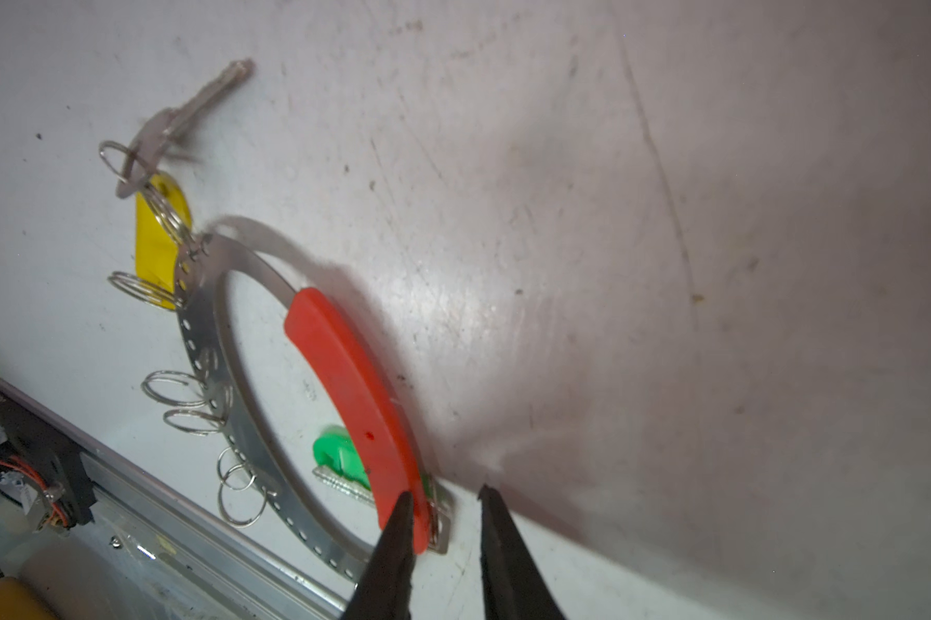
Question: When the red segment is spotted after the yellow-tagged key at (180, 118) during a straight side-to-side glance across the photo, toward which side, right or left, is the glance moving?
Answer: Right

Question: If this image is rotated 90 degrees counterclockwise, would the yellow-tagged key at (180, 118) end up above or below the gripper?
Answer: Below

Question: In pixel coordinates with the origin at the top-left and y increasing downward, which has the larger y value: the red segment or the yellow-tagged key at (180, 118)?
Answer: The red segment

